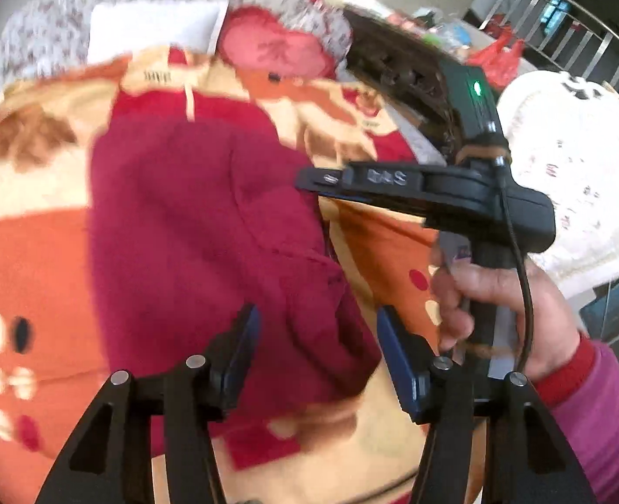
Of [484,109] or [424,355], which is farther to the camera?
[484,109]

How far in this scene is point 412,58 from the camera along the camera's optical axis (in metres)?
0.84

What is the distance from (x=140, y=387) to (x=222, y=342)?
1.38 inches

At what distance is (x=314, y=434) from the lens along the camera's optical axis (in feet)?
0.58

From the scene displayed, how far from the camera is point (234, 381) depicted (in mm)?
79

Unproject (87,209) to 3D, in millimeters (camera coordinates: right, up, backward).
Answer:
(-205, 37, -183)

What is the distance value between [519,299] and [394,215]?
27.2 centimetres

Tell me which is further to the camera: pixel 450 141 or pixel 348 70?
pixel 348 70

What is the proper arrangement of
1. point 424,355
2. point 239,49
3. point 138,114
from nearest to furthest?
point 424,355 → point 138,114 → point 239,49

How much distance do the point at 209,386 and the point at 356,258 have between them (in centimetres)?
25.4

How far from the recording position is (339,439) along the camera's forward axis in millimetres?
180

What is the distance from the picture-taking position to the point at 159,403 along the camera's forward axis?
0.07m

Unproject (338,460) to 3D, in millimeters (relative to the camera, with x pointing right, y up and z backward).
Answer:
(22, -168, -168)

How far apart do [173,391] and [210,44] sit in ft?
2.78

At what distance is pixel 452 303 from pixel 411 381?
3.60 inches

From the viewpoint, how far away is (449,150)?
86.6 centimetres

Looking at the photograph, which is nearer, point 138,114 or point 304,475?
point 304,475

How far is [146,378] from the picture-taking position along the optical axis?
7.2 centimetres

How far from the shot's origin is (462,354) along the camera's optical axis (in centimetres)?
14.1

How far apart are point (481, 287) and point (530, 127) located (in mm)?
543

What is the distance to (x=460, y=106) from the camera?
117 millimetres

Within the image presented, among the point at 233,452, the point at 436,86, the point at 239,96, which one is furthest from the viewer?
the point at 436,86

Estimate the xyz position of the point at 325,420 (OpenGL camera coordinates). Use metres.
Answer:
(0.012, -0.137, -0.188)
